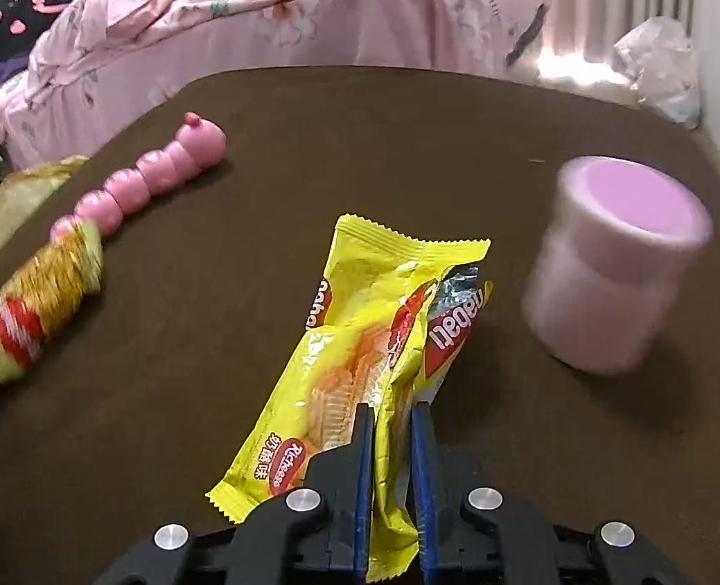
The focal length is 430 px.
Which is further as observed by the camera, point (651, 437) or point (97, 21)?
point (97, 21)

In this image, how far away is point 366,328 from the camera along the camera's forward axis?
13.0 cm

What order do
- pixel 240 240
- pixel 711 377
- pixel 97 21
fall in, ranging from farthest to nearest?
pixel 97 21, pixel 240 240, pixel 711 377

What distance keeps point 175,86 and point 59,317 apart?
609 millimetres

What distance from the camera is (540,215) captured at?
0.697ft

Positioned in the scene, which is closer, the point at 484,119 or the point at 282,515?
the point at 282,515

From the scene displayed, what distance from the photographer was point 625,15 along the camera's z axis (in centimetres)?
140.8

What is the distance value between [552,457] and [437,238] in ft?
0.384

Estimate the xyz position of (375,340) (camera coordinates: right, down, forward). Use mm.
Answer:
(4, 14, 125)

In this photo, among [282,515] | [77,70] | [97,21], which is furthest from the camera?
[77,70]

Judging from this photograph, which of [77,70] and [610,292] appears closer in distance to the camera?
[610,292]

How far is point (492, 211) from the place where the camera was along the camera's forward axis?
217 mm

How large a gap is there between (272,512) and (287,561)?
0.041 ft

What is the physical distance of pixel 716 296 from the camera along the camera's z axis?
0.163 metres

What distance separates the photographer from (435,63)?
18.77 inches

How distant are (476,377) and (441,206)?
4.16 inches

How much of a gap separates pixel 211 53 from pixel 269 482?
0.641 meters

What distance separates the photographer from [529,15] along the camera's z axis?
934mm

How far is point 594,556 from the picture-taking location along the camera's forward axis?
0.190 ft

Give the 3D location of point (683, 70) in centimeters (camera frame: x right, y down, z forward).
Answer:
(119.8, -86.9, 111.0)

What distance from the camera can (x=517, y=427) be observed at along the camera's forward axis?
134mm

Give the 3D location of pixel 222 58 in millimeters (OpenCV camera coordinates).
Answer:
(-211, -352, 555)

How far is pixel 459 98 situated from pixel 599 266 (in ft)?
0.859
